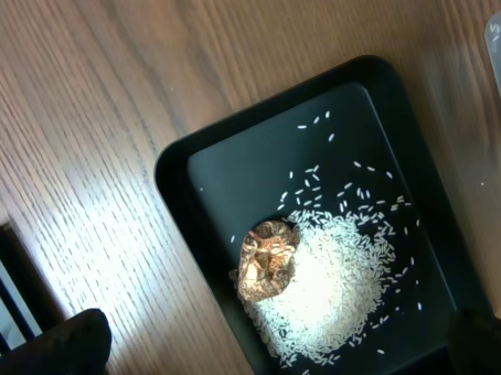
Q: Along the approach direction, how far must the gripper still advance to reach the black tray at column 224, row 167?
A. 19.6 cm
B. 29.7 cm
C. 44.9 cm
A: A.
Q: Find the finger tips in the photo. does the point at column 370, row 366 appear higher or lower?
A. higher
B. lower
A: B.
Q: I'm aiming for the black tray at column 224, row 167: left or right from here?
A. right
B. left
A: B.
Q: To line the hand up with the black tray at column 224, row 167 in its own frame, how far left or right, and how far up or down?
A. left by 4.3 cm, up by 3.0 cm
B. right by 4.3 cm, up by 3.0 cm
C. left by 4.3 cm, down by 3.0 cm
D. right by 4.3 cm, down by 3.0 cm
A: C.
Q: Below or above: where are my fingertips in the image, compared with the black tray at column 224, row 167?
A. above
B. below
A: B.
